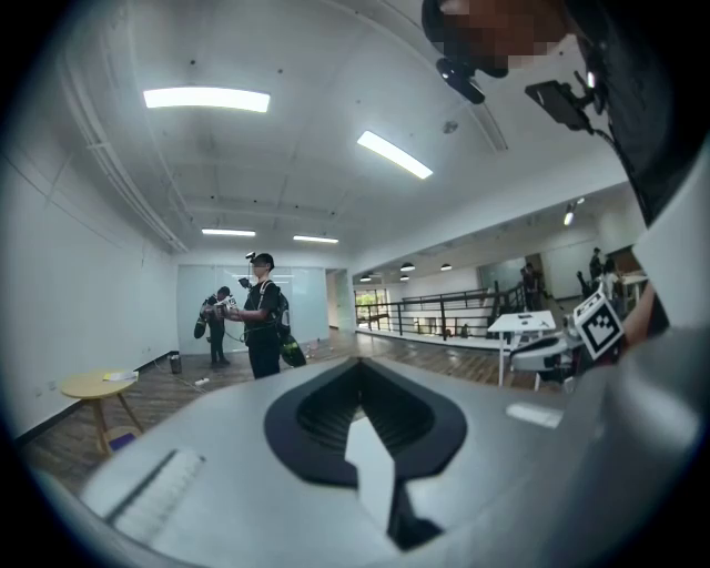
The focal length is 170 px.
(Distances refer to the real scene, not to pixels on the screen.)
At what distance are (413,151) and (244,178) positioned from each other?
302.7 cm

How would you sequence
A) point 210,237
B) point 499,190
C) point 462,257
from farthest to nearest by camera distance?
point 462,257 → point 210,237 → point 499,190

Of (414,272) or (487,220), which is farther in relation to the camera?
(414,272)

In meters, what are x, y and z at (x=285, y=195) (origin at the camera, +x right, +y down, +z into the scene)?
(-1.526, -1.847, 3.262)

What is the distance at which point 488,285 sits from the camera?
4379 mm

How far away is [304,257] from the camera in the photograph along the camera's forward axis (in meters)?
4.768

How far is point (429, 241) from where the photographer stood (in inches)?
126.68

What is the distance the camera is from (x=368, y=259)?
4.878 m

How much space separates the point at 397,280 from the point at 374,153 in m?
3.786

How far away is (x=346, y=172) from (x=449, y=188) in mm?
1991

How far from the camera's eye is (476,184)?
2325mm

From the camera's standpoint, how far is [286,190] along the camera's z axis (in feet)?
10.192

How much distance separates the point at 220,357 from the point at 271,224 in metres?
3.414

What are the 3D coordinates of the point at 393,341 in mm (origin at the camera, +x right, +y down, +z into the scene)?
(868, 1417, 3812)

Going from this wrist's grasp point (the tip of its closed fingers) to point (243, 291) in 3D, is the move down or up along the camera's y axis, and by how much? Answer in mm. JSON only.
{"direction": "down", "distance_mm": 196}

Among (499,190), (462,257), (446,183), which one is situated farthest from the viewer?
(462,257)

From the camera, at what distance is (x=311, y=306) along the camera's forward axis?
183.32 inches

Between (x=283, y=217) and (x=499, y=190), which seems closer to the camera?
(x=499, y=190)

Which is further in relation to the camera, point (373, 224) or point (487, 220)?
point (373, 224)

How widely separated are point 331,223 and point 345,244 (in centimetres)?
128.4

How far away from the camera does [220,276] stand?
351.0 cm

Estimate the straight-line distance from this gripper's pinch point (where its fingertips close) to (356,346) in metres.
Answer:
3.870

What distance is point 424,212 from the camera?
10.819 feet

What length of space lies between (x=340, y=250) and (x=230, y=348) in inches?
165.53

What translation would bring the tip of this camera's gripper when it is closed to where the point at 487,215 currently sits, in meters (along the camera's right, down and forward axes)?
(2.123, -1.122, 2.136)

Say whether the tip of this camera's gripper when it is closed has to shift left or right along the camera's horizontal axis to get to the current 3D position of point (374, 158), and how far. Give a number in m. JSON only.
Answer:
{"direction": "right", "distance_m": 0.304}

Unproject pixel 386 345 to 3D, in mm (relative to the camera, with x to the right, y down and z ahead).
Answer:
(663, 1419, 3551)
